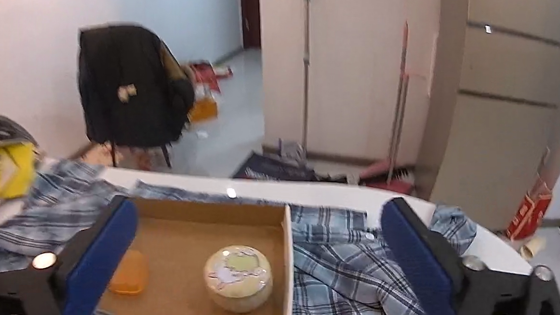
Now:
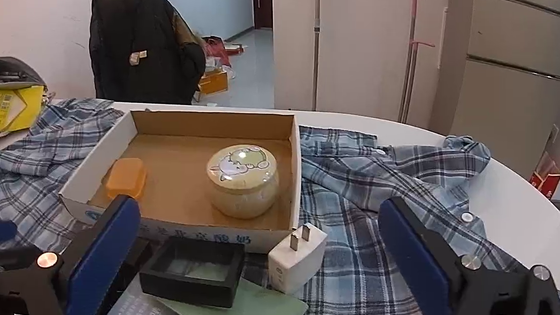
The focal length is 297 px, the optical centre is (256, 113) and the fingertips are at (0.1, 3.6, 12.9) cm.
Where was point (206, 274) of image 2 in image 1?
out of view
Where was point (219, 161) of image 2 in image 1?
[215, 266]
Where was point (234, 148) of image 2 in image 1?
[230, 250]
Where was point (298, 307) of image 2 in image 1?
out of view
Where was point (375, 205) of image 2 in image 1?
[361, 297]
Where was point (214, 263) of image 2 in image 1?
out of view
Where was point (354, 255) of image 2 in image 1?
out of view
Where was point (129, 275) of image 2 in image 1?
out of view
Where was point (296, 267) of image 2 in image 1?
out of view
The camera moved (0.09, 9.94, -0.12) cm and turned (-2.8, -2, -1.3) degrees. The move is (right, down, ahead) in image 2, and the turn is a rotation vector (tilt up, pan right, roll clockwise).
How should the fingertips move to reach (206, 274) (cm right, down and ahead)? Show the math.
Match in image 1: out of view, so can't triangulate
Depth ~ 20.9 cm
Right of the camera ~ -4.0 cm
Down from the camera ~ 12.8 cm
Offset = (right, down, depth) - fingertips = (-4.0, 12.8, 20.9) - (0.1, 3.6, 12.9) = (-4.1, 9.2, 8.0) cm
Between the fingers? no
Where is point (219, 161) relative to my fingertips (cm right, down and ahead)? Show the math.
Match in image 1: (215, 266)
Lens distortion: too large to triangulate
Depth ~ 29.2 cm
Right of the camera = (x - centre x) * depth / focal length = (219 - 256) * 29.2 / 297 = -3.6 cm
Down from the camera = (y - centre y) * depth / focal length = (161 - 113) * 29.2 / 297 = 4.7 cm
Offset = (right, down, depth) - fingertips = (-3.6, 4.7, 29.2) - (0.1, 3.6, 12.9) = (-3.7, 1.1, 16.3) cm
Between the fingers? no
